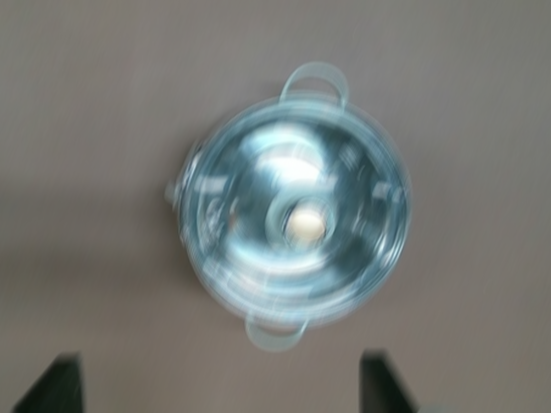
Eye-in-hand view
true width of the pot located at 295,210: 23.9 centimetres.
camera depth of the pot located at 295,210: 45.1 centimetres.
